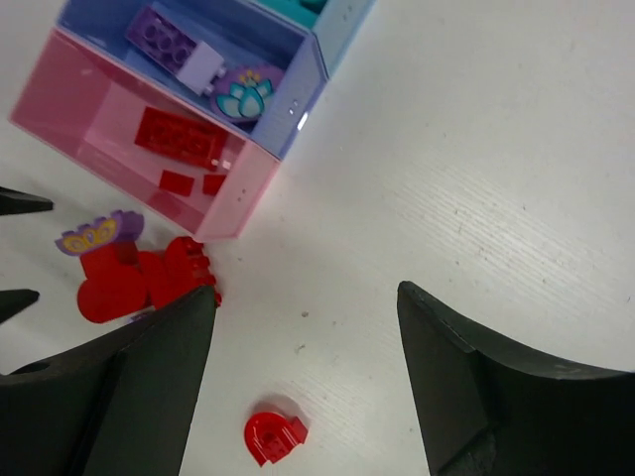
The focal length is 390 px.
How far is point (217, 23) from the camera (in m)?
0.31
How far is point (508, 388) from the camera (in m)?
0.06
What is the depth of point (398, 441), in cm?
31.1
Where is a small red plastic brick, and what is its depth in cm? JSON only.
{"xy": [180, 183], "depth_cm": 31.8}
